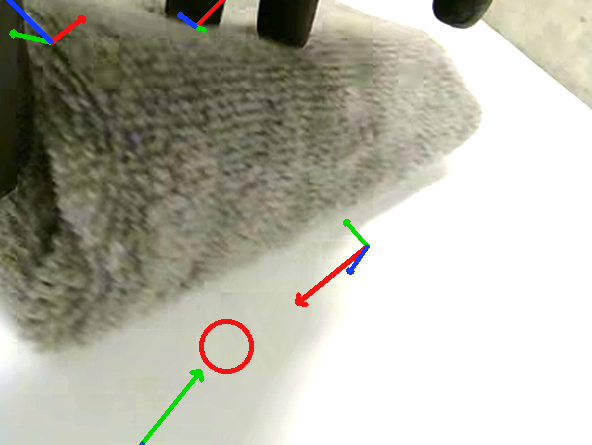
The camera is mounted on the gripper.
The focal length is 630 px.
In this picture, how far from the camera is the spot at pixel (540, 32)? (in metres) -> 0.625m
